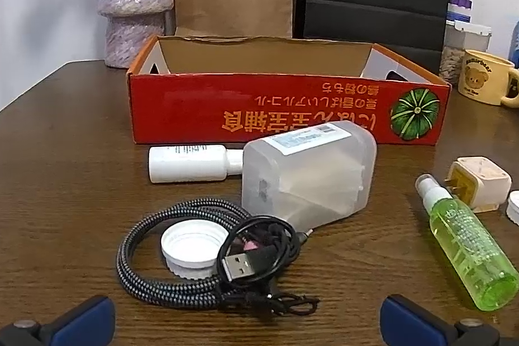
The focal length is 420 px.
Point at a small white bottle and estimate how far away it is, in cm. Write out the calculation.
Position in the image: (189, 163)
Endpoints: (195, 145), (196, 182)
Span in pixels = sqrt((196 - 195)^2 + (182 - 145)^2) = 37 px
Real span ≈ 2.9 cm
Distance = focal length * real span / span in pixels = 420 * 2.9 / 37 = 32.9 cm
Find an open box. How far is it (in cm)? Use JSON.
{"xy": [284, 108], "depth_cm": 39.0}
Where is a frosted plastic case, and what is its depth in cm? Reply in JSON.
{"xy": [310, 177], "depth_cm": 25.7}
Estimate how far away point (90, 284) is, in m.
0.229
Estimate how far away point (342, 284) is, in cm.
24.0
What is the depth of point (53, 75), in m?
0.638
